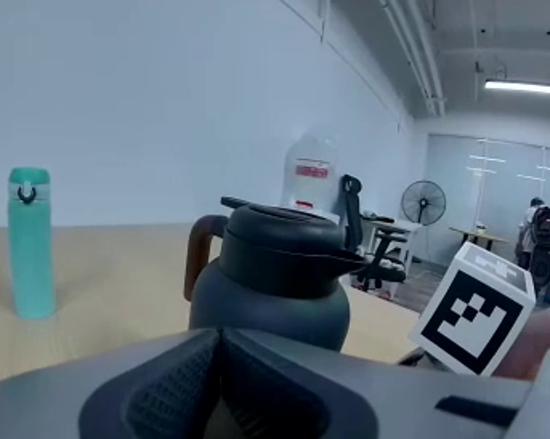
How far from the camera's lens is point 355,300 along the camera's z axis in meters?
0.593

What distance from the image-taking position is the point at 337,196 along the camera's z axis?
2.283 m

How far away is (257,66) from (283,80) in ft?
0.786

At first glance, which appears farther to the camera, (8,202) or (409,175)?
(409,175)

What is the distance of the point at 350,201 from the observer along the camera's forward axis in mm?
2294

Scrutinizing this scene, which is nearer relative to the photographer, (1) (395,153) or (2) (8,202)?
(2) (8,202)

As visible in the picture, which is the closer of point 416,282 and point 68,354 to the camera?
point 68,354

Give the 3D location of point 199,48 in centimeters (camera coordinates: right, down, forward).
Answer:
(-32.4, -81.2, 96.5)

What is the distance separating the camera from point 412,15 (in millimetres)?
2010

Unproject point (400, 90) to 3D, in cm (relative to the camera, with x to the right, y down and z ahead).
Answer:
(204.8, -199.2, 352.0)

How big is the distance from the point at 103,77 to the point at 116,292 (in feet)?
2.647

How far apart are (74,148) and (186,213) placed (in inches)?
22.48

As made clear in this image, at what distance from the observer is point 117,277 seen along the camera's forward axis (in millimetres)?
454

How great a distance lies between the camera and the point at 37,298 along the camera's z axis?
0.254 metres

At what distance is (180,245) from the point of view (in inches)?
29.60

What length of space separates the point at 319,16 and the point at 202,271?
7.450 ft

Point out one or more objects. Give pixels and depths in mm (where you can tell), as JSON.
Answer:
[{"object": "standing fan", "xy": [422, 196], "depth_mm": 4554}, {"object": "plain white wall", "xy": [26, 15]}]

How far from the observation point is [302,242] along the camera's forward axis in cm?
16.8
